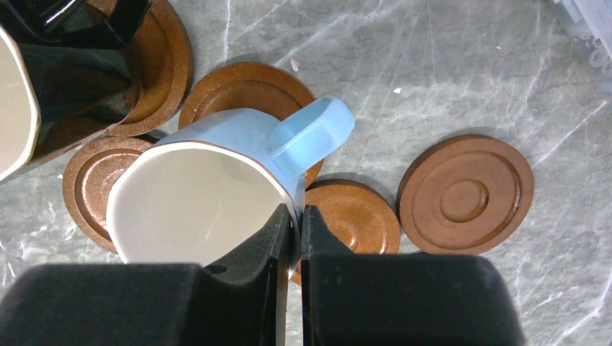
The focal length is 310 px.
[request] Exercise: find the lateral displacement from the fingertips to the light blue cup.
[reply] left 5.8cm
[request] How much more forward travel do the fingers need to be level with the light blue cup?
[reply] roughly 1.8cm
